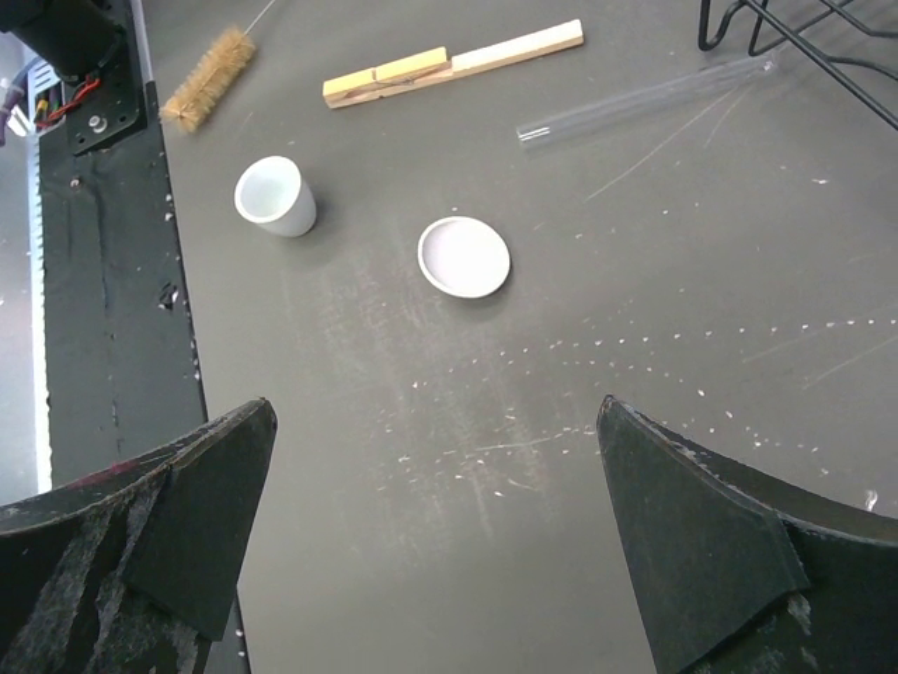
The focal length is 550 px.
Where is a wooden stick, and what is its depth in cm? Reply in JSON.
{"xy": [428, 69], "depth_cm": 36.1}
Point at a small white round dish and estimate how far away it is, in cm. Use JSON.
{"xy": [463, 253], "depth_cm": 31.7}
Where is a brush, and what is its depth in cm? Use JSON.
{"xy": [229, 55], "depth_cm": 41.7}
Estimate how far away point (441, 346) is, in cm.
31.4
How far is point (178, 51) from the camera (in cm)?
46.0
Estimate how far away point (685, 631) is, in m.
0.098
